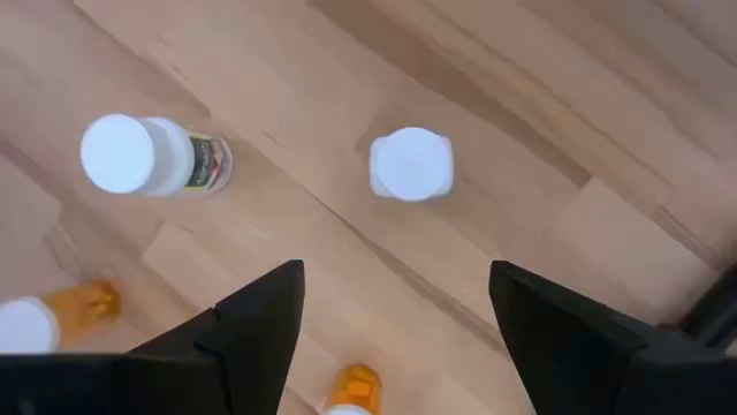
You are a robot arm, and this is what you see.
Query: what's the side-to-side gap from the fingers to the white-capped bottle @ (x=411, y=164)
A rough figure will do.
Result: Right: 14mm.
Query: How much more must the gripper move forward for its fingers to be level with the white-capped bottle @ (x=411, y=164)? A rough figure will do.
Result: 100mm.
